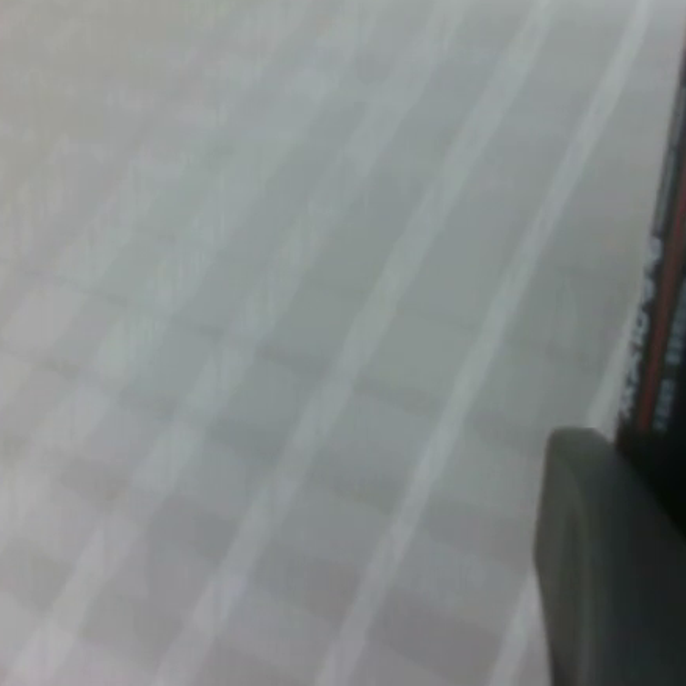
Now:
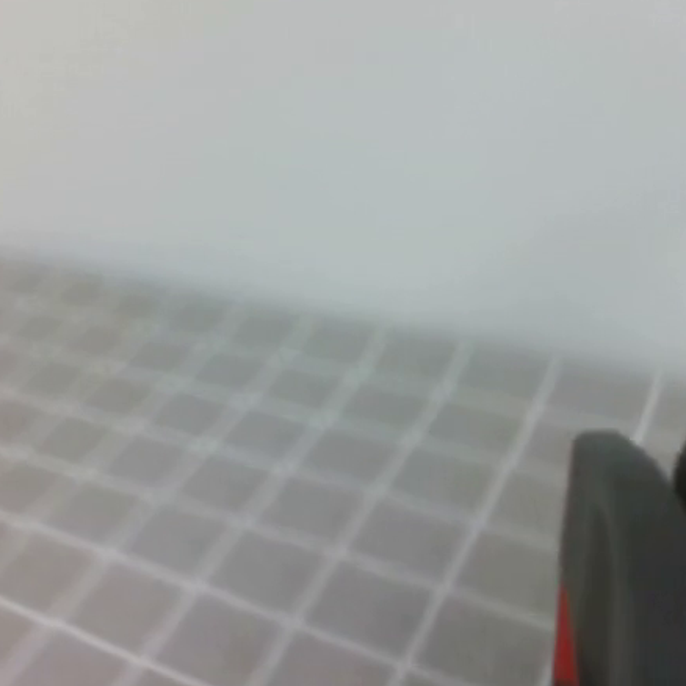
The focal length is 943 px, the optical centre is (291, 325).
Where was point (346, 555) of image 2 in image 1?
[455, 192]
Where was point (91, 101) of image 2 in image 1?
out of view
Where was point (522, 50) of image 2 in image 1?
out of view
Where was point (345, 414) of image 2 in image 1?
[435, 65]
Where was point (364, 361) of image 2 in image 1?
[447, 13]
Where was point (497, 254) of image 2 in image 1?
out of view
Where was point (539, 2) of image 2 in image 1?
out of view
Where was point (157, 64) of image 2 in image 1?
out of view
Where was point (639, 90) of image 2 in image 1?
out of view
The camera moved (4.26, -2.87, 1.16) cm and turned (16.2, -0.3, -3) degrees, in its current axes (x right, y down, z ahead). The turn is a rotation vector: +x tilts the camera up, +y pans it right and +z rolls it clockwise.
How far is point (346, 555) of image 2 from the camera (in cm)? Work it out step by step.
Match in image 1: (455, 192)
Lens distortion: small
Without the rotation = (455, 192) rotated by (-16.2, 0.3, 3) degrees = (460, 469)
Shift in x = 460 − 346 = 114 px
Pixels from centre = 460 − 291 = 169 px
Depth = (focal length × move right − pixels from centre × move ahead) ÷ shift = (943 × 4.26 − 169 × 1.16) ÷ 114 = (4017.18 − 196.04) ÷ 114 = 3821.14 ÷ 114 = 33.5 cm
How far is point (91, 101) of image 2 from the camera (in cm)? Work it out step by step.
Match in image 1: out of view, so can't triangulate
Depth ≈ 47.7 cm
